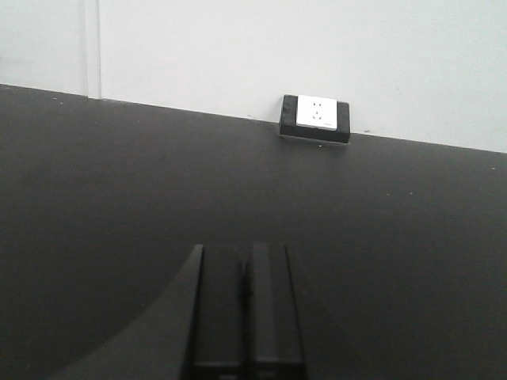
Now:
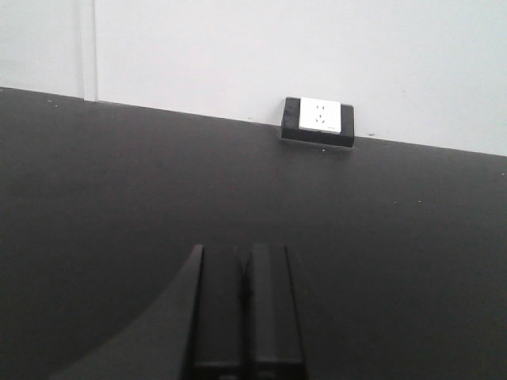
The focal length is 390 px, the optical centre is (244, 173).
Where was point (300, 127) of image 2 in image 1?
[298, 123]
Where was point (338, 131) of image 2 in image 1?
[334, 128]
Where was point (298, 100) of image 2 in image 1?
[295, 97]
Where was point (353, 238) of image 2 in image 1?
[348, 227]
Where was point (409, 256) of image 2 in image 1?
[400, 243]
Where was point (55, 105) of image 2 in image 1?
[60, 103]
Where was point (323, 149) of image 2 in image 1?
[320, 144]
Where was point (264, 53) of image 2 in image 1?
[263, 52]
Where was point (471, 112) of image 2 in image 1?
[463, 109]
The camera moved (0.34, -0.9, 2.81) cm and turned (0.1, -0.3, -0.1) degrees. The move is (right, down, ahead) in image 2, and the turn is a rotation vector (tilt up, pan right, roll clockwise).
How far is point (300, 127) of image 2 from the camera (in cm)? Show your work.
Match in image 1: (298, 123)
Lens distortion: small
Corrected for the turn = (298, 123) rotated by (-0.1, 0.3, 0.1) degrees = (300, 124)
Disparity in y = 124 - 127 = -3 px, too small to triangulate
Depth by eye ≈ 79.7 cm
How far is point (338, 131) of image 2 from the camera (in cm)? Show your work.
Match in image 1: (334, 128)
Lens distortion: small
Corrected for the turn = (334, 128) rotated by (-0.1, 0.3, 0.1) degrees = (336, 129)
Disparity in x = 336 - 338 = -2 px, too small to triangulate
Depth by eye ≈ 79.4 cm
